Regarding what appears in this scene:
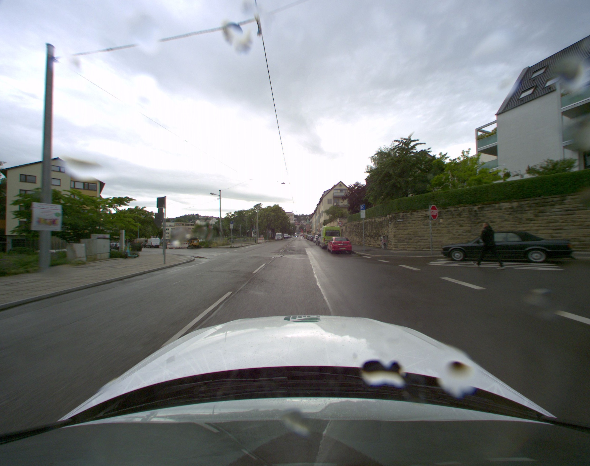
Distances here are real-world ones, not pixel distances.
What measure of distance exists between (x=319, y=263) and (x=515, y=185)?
41.1ft

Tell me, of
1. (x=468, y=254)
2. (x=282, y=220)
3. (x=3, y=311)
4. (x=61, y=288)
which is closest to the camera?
(x=3, y=311)

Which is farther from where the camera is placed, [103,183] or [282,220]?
[282,220]

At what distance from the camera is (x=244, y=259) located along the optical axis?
1398cm

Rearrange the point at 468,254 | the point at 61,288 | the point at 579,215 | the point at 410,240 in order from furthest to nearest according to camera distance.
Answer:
the point at 410,240 > the point at 579,215 > the point at 468,254 > the point at 61,288

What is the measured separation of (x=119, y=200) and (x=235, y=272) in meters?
16.0

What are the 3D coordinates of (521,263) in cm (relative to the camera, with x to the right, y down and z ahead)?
(884, 125, 877)

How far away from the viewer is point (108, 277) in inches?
326

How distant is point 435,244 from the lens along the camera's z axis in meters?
15.6

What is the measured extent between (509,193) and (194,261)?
19.5 meters

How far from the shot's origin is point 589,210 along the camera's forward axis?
35.9 ft

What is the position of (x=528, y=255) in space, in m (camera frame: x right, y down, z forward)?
(9.29, 0.95, 8.92)

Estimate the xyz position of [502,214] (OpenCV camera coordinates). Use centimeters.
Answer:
(1218, -105, 1320)

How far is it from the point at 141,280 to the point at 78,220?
12.7m

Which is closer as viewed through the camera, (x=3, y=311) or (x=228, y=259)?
(x=3, y=311)

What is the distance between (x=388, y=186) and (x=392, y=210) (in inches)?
86.7

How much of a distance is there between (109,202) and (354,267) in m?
19.5

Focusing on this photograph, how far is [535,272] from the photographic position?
6.91 meters

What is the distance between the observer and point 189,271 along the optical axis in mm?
9764

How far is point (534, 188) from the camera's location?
12498 millimetres

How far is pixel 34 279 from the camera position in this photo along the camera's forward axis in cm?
788

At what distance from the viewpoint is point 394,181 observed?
60.3ft

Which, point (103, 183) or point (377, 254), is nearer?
point (377, 254)
